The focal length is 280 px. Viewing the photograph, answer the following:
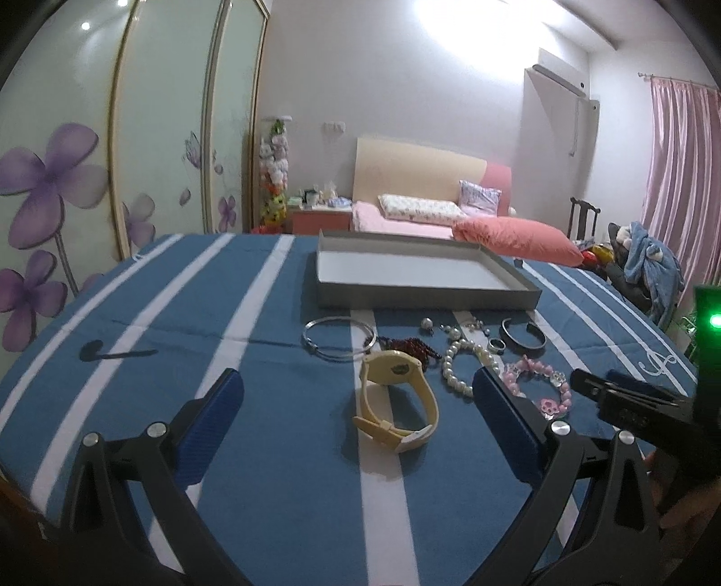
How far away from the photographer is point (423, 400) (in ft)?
0.67

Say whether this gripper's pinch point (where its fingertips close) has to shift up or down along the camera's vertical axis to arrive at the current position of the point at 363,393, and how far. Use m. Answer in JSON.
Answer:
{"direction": "down", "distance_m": 0.036}

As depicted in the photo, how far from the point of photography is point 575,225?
2.17 metres

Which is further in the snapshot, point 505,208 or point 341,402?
point 505,208

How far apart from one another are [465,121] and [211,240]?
245.6cm

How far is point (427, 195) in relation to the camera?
2267 mm

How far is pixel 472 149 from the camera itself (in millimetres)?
2150

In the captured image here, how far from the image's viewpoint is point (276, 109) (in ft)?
6.18

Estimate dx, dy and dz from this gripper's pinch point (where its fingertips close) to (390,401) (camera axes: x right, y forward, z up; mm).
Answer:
(25, 83, -53)

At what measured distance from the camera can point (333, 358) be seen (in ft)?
0.83

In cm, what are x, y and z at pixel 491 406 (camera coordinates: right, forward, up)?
(4.8, 8.8, -4.1)

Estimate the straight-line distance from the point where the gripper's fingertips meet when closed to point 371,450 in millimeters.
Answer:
86

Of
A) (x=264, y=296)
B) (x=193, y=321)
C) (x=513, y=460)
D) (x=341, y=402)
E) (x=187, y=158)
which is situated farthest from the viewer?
(x=187, y=158)

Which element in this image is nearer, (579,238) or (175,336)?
(175,336)

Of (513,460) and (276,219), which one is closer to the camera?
(513,460)

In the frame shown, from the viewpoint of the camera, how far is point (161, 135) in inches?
32.39

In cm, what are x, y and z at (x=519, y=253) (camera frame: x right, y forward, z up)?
(82.3, 125.0, 21.2)

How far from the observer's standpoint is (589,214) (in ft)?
6.89

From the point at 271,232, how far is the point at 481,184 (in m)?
1.88

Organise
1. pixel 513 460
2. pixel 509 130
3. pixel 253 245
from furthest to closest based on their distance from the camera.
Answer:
pixel 509 130, pixel 253 245, pixel 513 460

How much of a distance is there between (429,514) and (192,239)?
60.2 cm

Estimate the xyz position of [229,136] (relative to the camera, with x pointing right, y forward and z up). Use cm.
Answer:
(-89.1, 152.0, 108.1)

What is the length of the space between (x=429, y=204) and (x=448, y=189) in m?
0.35

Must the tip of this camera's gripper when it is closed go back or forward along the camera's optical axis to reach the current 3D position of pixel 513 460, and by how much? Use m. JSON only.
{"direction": "back", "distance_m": 0.064}

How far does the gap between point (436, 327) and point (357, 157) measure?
2.14 meters

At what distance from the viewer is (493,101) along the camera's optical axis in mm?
1916

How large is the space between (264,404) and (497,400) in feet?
0.57
